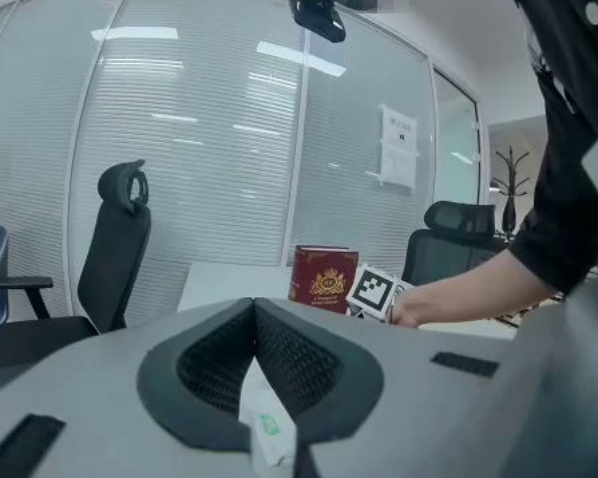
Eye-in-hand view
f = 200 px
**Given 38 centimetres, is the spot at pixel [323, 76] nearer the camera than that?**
No.

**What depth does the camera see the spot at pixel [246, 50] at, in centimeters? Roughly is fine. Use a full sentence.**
Seen from the camera, the spot at pixel [246, 50] lies at a depth of 71 centimetres.

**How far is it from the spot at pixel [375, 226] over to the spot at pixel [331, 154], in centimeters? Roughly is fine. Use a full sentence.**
Measured point to point, the spot at pixel [375, 226] and the spot at pixel [331, 154] are 50 centimetres apart.

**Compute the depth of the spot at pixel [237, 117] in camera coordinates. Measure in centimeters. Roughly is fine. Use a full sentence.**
The spot at pixel [237, 117] has a depth from the camera of 78 centimetres.

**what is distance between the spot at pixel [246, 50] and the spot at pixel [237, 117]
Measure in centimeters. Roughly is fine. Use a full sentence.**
The direct distance between the spot at pixel [246, 50] and the spot at pixel [237, 117] works out to 38 centimetres.

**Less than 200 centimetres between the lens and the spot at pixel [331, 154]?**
Yes.

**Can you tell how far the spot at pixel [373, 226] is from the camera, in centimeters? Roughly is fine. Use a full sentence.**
The camera is separated from the spot at pixel [373, 226] by 120 centimetres.

